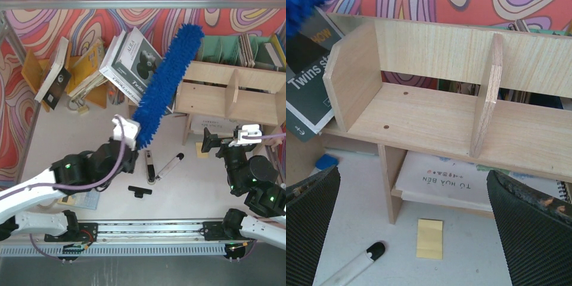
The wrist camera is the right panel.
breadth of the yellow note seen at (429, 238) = 0.051 m
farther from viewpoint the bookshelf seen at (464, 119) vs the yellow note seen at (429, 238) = the yellow note
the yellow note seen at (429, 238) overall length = 0.076 m
